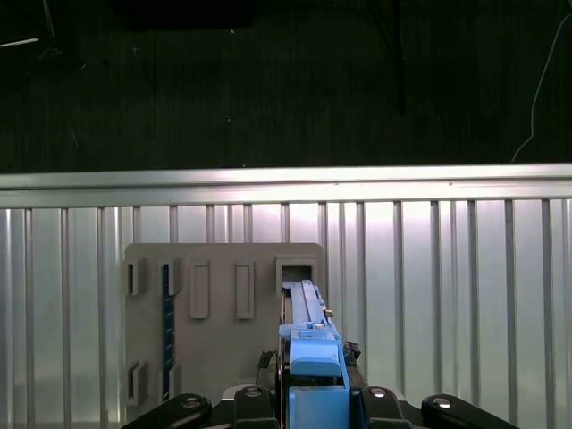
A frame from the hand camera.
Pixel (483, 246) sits 0.373 metres from the camera.
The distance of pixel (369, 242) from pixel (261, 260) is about 0.115 metres.
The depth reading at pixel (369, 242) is 0.374 metres.
